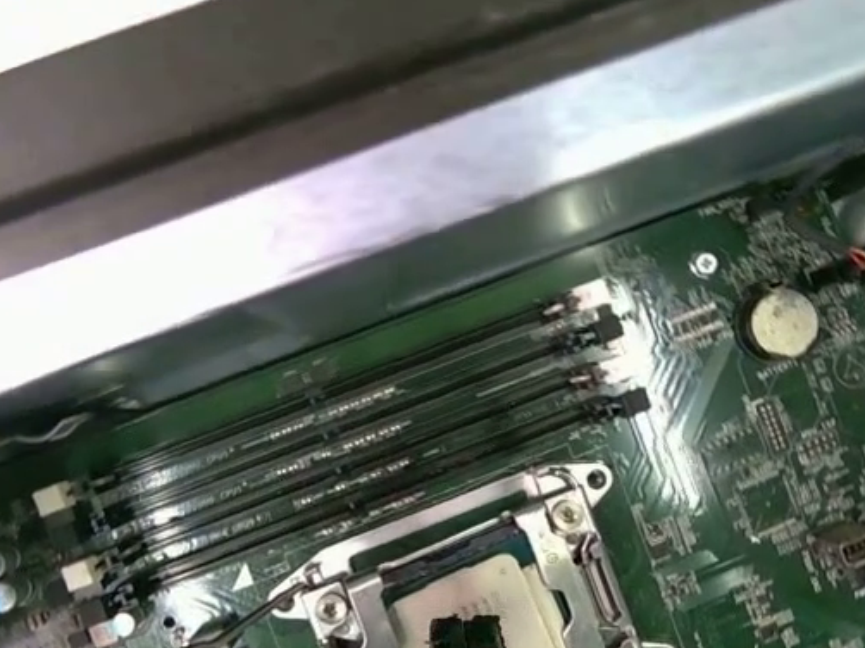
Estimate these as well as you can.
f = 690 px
Looking at the gripper camera image, is the round silver coin battery wider than 0.4 inches?
yes
Take the cpu as the reference point: in the frame, is the round silver coin battery up or down from it?
up
Answer right or left: where is the round silver coin battery relative to the cpu in the photo?
right
